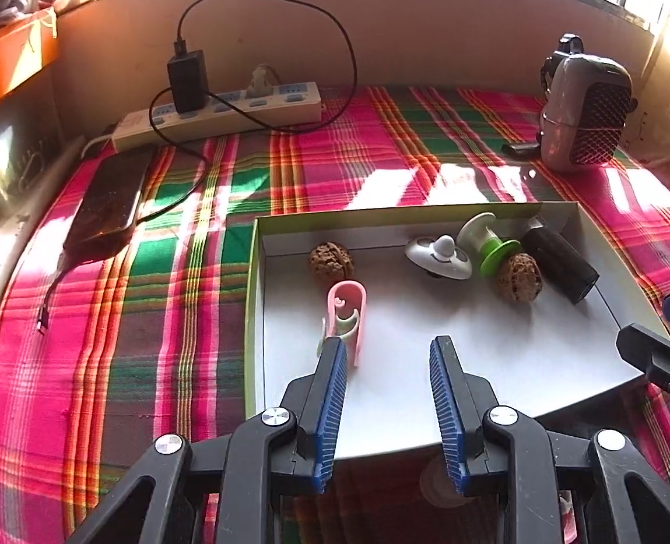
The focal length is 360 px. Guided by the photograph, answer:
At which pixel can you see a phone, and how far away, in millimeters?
(110, 204), 276 millimeters

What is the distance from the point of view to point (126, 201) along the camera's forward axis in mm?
276

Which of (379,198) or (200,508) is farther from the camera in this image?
(379,198)

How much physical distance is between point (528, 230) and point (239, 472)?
0.769 feet

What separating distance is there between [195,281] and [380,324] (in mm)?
127

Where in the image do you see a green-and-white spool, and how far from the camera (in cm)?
(489, 242), 21.4 cm

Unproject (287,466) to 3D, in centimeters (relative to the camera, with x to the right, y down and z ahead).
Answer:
(-1.2, 4.3, 7.1)

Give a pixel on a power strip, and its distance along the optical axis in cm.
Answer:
(218,111), 36.2 cm

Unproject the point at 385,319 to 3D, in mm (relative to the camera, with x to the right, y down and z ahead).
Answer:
(30, 28, 209)

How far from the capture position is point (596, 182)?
31.5cm

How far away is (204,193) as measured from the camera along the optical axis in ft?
0.978

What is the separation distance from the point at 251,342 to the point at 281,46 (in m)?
0.415

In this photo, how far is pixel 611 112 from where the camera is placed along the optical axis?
259mm

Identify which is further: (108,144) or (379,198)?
(108,144)

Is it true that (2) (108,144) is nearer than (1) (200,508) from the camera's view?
No

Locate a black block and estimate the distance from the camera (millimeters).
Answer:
(559, 260), 205 millimeters

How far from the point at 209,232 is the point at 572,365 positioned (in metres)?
0.269

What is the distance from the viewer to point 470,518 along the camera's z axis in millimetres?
133

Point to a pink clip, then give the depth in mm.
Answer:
[347, 318], 194 mm

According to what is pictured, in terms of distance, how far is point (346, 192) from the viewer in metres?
0.292

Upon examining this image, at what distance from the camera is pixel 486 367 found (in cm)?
18.5

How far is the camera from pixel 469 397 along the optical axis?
3.27 inches
